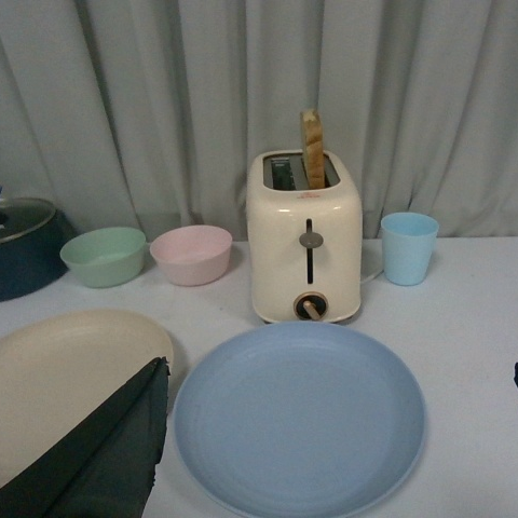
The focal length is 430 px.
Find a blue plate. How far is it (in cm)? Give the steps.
Position in the image: (299, 416)
Edges: (174, 420), (425, 420)
Apparent span = 425 − 174 = 251 px
Actual span ≈ 22.7 cm
Distance = focal length × actual span ÷ apparent span = 430 × 22.7 ÷ 251 = 38.9 cm
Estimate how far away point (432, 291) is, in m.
0.595
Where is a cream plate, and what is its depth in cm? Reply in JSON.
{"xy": [42, 383], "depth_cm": 45.3}
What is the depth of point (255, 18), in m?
0.524
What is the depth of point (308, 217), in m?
0.446
